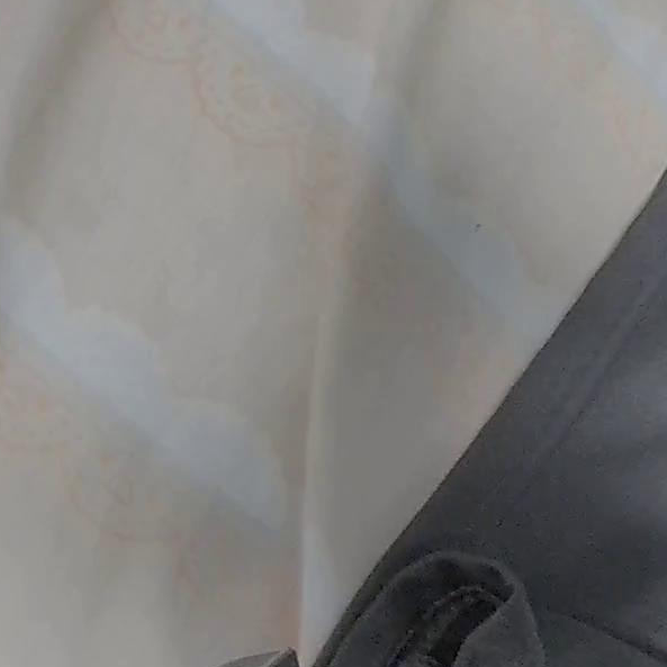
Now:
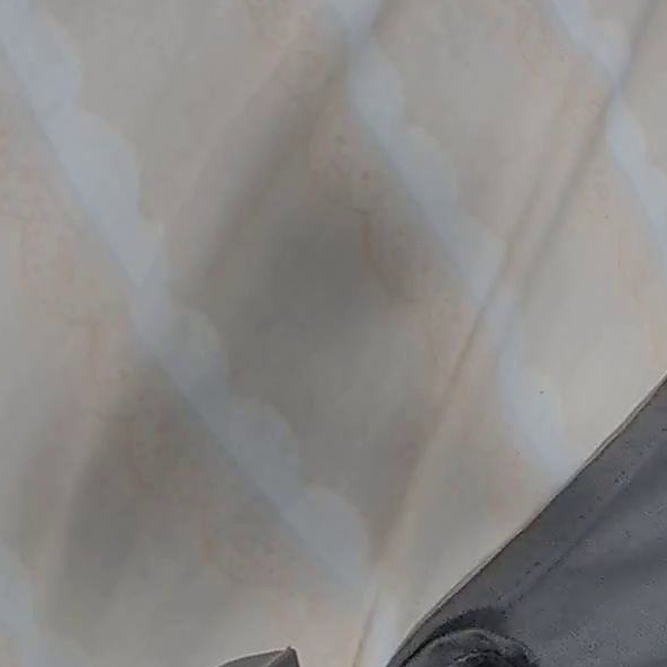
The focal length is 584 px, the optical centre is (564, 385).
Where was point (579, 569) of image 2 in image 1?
[590, 454]
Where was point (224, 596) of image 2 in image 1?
[111, 560]
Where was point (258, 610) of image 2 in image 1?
[156, 572]
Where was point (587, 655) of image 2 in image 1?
[630, 571]
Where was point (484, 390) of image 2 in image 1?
[389, 235]
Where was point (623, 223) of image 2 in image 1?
[540, 5]
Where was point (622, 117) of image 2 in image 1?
out of view
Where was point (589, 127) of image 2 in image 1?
out of view
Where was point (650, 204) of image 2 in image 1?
out of view
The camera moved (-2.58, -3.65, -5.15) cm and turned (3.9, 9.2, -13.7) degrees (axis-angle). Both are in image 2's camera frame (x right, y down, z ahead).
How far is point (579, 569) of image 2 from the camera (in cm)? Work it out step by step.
Same point in image 1: (590, 454)
Lens distortion: small
Without the rotation = (590, 454) rotated by (-3.9, -9.2, 13.7) degrees = (474, 488)
Parallax in x = 474 - 579 = -105 px
Pixels from centre = 474 - 564 = -90 px
Depth = (focal length * move right - pixels from centre * move ahead) / parallax = (584 * (-2.58) - (-90) * (-5.15)) / (-105) = (-1506.72 - 463.5) / (-105) = -1970.22 / (-105) = 18.8 cm
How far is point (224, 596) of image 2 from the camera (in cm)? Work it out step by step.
Same point in image 1: (111, 560)
Lens distortion: too large to triangulate
Depth by eye: about 13.0 cm
